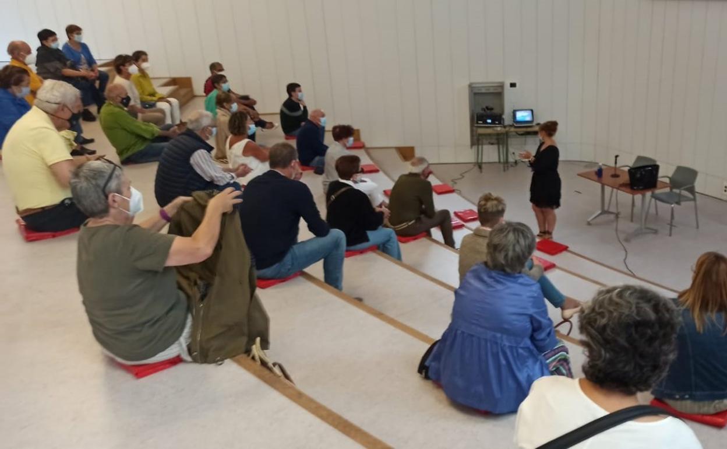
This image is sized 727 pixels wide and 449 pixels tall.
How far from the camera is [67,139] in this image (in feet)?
16.3

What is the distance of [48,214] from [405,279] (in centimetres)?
286

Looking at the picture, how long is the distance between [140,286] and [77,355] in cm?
86

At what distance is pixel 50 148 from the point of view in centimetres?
472

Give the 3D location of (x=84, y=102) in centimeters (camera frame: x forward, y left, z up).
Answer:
(899, 381, 167)

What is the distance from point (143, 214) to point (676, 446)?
207 inches

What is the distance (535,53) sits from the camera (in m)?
10.6

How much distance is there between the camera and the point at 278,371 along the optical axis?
11.5 ft

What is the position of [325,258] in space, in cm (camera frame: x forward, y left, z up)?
(505, 29, -26)

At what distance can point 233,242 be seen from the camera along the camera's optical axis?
3.35 metres

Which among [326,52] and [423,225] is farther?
[326,52]

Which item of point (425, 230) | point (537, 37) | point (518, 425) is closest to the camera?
point (518, 425)

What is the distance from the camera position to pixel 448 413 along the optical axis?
3.41m

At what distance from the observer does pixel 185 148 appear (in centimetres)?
537

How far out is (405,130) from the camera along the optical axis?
11305 millimetres

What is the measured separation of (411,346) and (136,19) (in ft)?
31.1

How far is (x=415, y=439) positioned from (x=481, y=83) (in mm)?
8548

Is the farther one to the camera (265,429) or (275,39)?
(275,39)

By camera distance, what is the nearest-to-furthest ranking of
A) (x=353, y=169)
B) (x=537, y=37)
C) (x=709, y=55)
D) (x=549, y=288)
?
(x=549, y=288) → (x=353, y=169) → (x=709, y=55) → (x=537, y=37)

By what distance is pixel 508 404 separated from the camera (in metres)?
3.33

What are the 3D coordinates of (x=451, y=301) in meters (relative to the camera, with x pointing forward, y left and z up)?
(5.02, -0.67, -0.58)

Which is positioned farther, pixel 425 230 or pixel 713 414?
pixel 425 230

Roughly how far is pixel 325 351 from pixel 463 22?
8.02 meters
